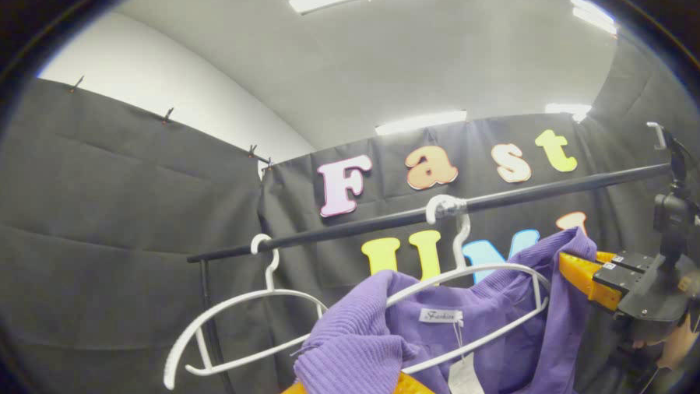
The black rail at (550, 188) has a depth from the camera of 25.1 cm.
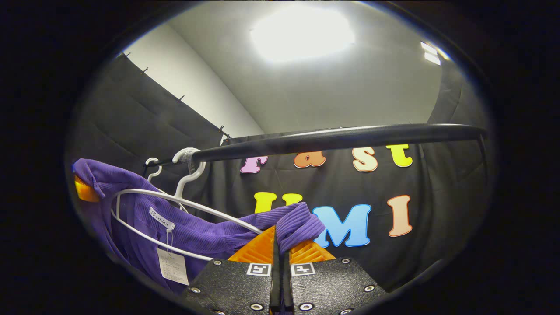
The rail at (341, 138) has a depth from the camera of 9.7 cm.
